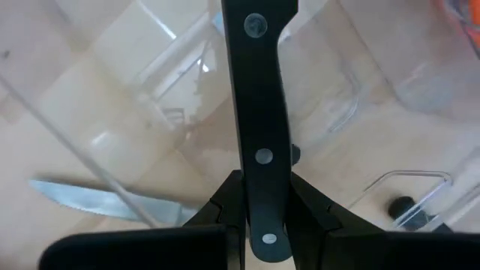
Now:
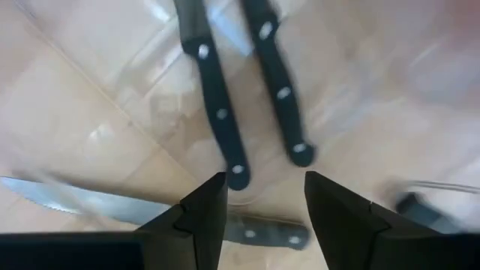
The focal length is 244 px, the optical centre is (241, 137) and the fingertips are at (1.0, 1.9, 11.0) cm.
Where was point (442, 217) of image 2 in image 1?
[433, 218]
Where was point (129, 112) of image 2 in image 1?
[148, 115]
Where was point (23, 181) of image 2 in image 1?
[50, 184]
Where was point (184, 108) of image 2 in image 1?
[198, 113]
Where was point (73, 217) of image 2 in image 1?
[88, 215]
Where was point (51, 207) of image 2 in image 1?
[71, 206]
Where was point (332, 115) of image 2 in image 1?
[325, 126]
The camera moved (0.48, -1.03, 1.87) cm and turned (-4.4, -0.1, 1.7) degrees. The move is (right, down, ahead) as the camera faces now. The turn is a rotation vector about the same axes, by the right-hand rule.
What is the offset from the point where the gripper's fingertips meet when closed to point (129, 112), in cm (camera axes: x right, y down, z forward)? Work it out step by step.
In image 1: (148, 115)
Lens distortion: small
With the camera's turn undone = (148, 115) rotated by (4.4, 0.1, -1.7) degrees = (147, 99)
Shift in x = 147 − 129 = 18 px
Pixels from centre = 147 − 241 = -94 px
Depth = (focal length × move right − pixels from centre × move ahead) ÷ shift = (244 × 0.48 − (-94) × 1.87) ÷ 18 = (117.12 − (-175.78)) ÷ 18 = 292.9 ÷ 18 = 16.3 cm
Right of the camera = (x − centre x) × depth ÷ focal length = (129 − 241) × 16.3 ÷ 244 = -7.5 cm
Down from the camera = (y − centre y) × depth ÷ focal length = (112 − 137) × 16.3 ÷ 244 = -1.7 cm
From the fingertips = (right, down, depth) − fingertips = (-7.5, -1.7, 16.3) − (1.0, 1.9, 11.0) = (-8.5, -3.6, 5.3) cm
Would closing now pinch that exact spot? no
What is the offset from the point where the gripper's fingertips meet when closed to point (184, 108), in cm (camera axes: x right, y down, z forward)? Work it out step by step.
In image 1: (198, 113)
Lens distortion: small
With the camera's turn undone = (198, 113) rotated by (4.4, 0.1, -1.7) degrees = (197, 95)
Shift in x = 197 − 184 = 13 px
Pixels from centre = 197 − 241 = -44 px
Depth = (focal length × move right − pixels from centre × move ahead) ÷ shift = (244 × 0.48 − (-44) × 1.87) ÷ 13 = (117.12 − (-82.28)) ÷ 13 = 199.4 ÷ 13 = 15.3 cm
Right of the camera = (x − centre x) × depth ÷ focal length = (184 − 241) × 15.3 ÷ 244 = -3.6 cm
Down from the camera = (y − centre y) × depth ÷ focal length = (108 − 137) × 15.3 ÷ 244 = -1.8 cm
From the fingertips = (right, down, depth) − fingertips = (-3.6, -1.8, 15.3) − (1.0, 1.9, 11.0) = (-4.6, -3.7, 4.3) cm
Would closing now pinch that exact spot? no
